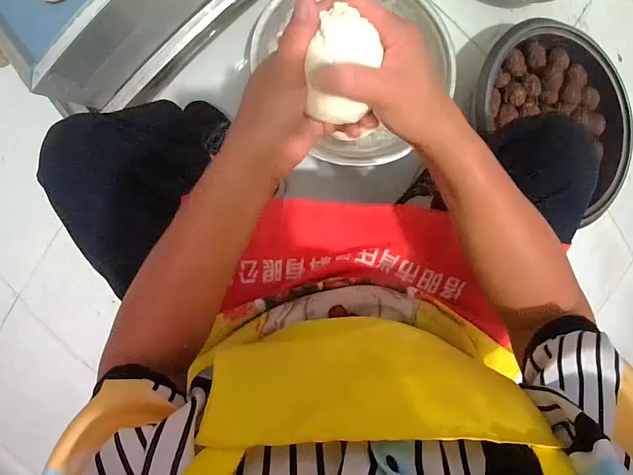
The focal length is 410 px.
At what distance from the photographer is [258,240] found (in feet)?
1.588

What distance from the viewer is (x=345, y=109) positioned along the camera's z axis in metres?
0.269

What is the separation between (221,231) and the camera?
287mm

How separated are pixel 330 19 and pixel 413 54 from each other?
0.059m

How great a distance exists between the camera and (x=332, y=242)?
50.3 centimetres

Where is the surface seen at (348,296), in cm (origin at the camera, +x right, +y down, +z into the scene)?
(3.3, 6.0, 41.2)

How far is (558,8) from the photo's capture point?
798mm

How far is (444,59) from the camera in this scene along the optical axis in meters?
0.708

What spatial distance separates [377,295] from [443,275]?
0.129 metres

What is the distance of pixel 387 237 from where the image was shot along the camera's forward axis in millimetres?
512

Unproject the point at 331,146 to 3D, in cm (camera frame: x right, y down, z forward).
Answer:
(3.0, -18.1, 80.2)

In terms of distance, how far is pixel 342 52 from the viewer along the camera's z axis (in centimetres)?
23.2

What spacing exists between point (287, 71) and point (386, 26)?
7.3cm

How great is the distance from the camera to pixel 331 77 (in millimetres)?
227

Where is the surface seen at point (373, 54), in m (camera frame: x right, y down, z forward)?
(0.038, -0.116, 0.242)
